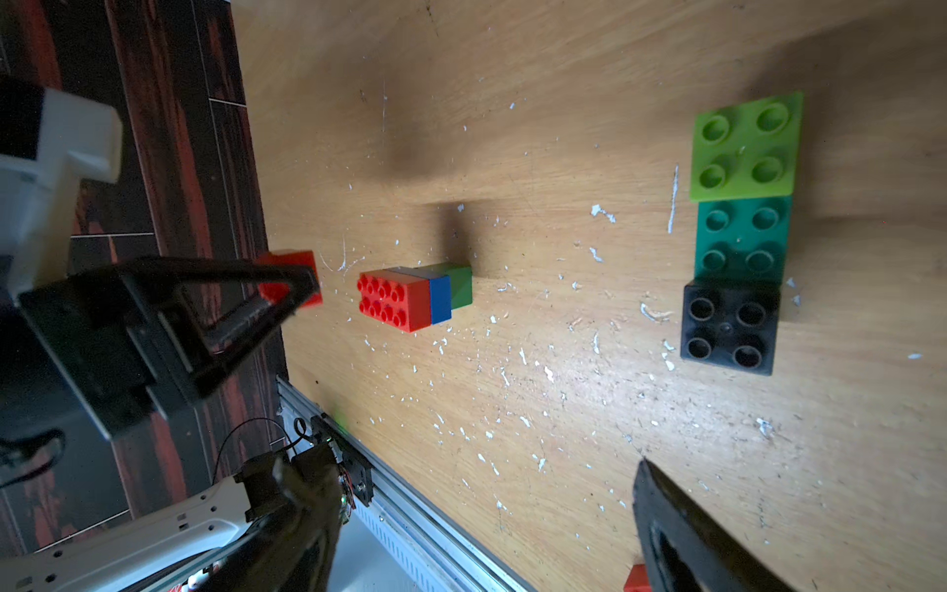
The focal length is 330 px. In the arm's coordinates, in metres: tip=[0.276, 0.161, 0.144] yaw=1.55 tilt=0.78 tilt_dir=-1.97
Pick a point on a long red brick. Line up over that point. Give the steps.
Long red brick: at (296, 259)
Spot straight below the gripper: (640, 350)
Gap right in the picture: about -0.168 m
Gap up in the picture: about 0.048 m
Picture right, in the arm's axes = (cos(yaw), sin(yaw)) = (cos(1.55), sin(1.55)) = (0.021, 1.000)
Picture up, in the arm's axes = (-sin(yaw), cos(yaw)) = (-1.000, 0.021)
Move = gap right * picture right + gap up * picture up = -0.168 * (0.021, 1.000) + 0.048 * (-1.000, 0.021) = (-0.052, -0.167) m
Goal = tip + move = (0.276, 0.161) + (-0.052, -0.167) = (0.224, -0.006) m
Distance to move = sqrt((-0.052)^2 + (-0.167)^2) = 0.175 m
Lined up before the move (within 0.02 m)? 0.175 >= 0.02, so no
